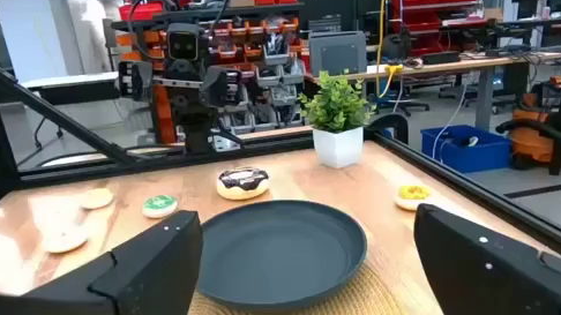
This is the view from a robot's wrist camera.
Hey, which is nearer the camera, pixel (217, 200) or pixel (336, 38)?
It's pixel (217, 200).
Let me know the depth of pixel (412, 92).
About 407.0 cm.
Which is closer to where the photo was taken from, pixel (182, 199) or pixel (83, 92)?
Should be pixel (182, 199).
What's the distance to pixel (344, 88) from the camera position?
That's 60.6 cm.
Along the viewing direction, how far away is pixel (159, 235)?
About 8.2 cm from the camera.
What's the as-the-crow-flies distance from pixel (336, 38) to pixel (159, 235)?
Around 229.6 cm, point to point.
